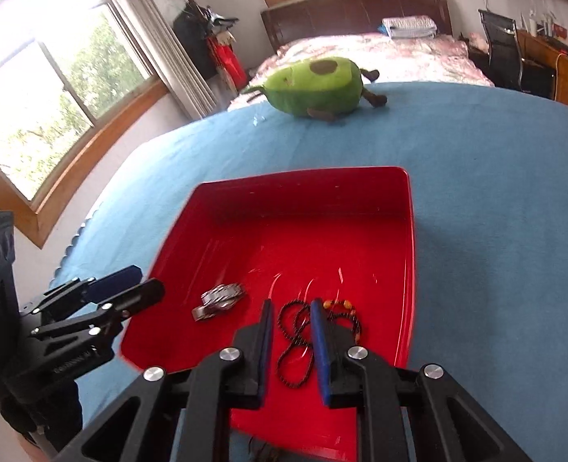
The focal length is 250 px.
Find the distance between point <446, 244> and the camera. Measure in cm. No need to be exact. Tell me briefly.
From the lens, point <446, 244> is about 21 cm away.
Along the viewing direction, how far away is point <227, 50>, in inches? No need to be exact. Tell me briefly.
In camera coordinates, point <227, 50> has a depth of 70 in.
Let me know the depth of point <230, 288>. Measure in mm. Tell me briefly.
Point <230, 288> sits 260 mm from the camera.
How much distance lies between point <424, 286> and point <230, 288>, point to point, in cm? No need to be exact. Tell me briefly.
Point <230, 288> lies at a distance from point <424, 286> of about 20 cm.
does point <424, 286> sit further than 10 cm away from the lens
yes
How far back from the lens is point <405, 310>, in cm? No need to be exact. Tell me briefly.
The z-distance from the camera to point <405, 310> is 19 cm.
